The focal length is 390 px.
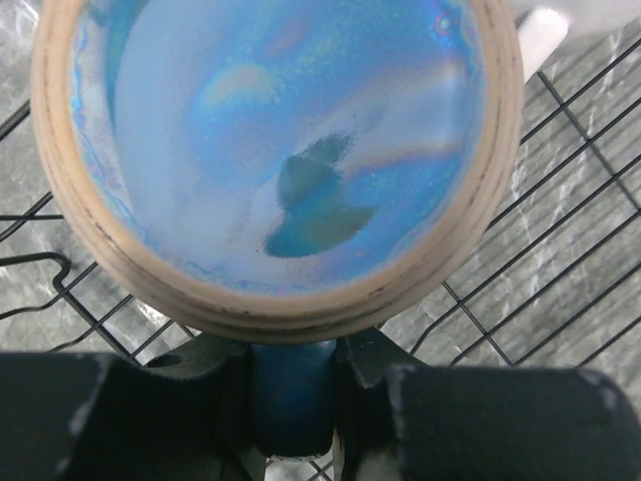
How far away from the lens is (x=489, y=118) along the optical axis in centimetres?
6.5

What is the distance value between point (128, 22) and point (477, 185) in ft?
0.22

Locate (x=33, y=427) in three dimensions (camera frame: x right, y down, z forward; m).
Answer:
(-0.022, 0.014, 0.030)

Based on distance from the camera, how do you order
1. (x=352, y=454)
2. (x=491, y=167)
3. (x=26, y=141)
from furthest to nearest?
(x=26, y=141) > (x=491, y=167) > (x=352, y=454)

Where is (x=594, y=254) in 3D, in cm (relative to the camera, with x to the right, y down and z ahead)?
(18.1, 0.7, 25.4)

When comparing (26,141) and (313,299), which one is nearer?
(313,299)

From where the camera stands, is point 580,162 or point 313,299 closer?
point 313,299

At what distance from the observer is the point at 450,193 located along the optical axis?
66 mm

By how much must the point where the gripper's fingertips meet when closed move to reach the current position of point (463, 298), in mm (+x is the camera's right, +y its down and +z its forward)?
(100, 18, 105)

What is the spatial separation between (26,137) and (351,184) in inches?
9.79

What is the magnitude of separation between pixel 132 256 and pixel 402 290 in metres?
0.05

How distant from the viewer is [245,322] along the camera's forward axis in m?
0.07

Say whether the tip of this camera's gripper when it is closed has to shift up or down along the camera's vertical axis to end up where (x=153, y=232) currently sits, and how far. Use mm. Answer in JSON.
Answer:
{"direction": "up", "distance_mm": 19}

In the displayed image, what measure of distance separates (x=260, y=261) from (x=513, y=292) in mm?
233

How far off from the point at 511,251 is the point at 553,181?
0.05 metres

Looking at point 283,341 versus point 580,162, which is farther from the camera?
point 580,162

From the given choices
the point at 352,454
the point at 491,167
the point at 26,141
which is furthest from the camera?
the point at 26,141

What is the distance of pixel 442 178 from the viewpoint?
0.07m

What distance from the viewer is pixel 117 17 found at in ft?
0.22

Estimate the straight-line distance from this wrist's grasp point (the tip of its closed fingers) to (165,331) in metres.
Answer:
0.14

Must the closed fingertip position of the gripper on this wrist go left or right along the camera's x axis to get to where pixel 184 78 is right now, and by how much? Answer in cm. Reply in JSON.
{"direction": "left", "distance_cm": 1.8}

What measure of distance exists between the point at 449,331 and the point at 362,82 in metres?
0.22

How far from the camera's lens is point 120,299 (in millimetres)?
245

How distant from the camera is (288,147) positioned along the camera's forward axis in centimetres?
6.9

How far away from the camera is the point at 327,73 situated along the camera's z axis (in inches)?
2.67

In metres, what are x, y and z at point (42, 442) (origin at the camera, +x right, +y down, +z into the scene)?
(-0.021, 0.015, 0.029)

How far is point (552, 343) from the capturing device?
0.861ft
